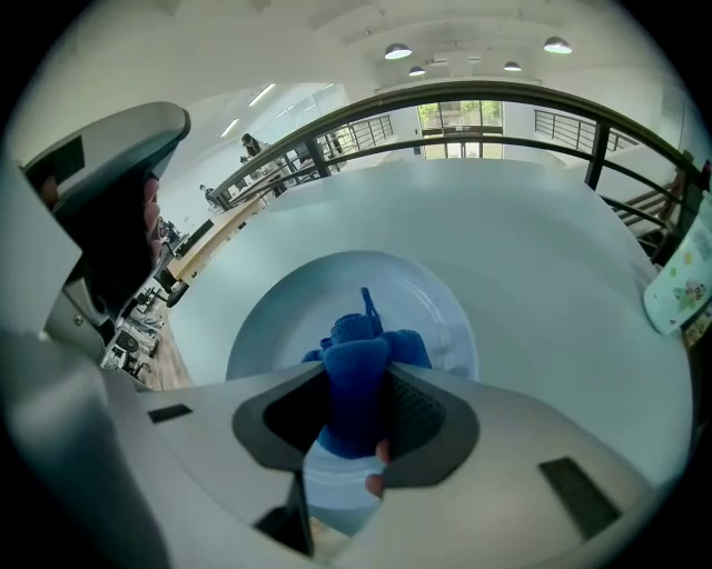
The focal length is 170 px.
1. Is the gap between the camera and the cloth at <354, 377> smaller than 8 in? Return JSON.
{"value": true}
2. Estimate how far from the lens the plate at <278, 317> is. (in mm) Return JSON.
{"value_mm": 210}
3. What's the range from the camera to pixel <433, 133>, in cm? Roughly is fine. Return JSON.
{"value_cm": 479}
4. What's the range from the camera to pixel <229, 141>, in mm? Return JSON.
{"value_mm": 3885}
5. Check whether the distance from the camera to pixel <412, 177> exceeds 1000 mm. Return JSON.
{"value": false}
